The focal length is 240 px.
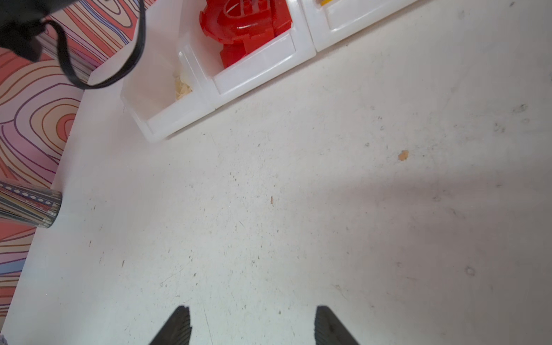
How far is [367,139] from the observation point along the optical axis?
7.94 inches

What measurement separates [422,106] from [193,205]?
237mm

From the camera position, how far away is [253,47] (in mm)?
250

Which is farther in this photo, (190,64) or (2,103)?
(2,103)

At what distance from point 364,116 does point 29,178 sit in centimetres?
83.0

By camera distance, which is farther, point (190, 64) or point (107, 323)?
point (107, 323)

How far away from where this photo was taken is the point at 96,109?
558mm

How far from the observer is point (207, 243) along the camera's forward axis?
245 millimetres

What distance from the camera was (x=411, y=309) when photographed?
151 millimetres

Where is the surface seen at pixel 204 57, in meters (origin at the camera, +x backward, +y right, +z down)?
(-0.254, -0.079, -0.115)

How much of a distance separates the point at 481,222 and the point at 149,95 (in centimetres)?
36.9

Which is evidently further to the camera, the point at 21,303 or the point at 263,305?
the point at 21,303

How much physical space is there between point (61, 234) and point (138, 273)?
12.32 inches

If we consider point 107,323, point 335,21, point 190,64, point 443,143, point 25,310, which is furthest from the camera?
point 25,310

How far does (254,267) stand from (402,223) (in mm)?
122

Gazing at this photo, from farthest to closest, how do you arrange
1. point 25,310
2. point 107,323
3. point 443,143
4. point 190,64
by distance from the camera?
point 25,310 → point 107,323 → point 190,64 → point 443,143

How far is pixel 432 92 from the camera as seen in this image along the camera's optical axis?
191mm

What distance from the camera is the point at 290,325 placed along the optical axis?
178 mm

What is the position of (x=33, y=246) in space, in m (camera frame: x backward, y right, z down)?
(-0.502, -0.595, 0.169)

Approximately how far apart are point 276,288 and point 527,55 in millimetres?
224

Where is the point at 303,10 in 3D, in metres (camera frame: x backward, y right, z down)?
(-0.209, 0.021, -0.126)

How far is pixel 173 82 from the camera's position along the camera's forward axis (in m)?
0.371

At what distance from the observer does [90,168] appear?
46.3 cm
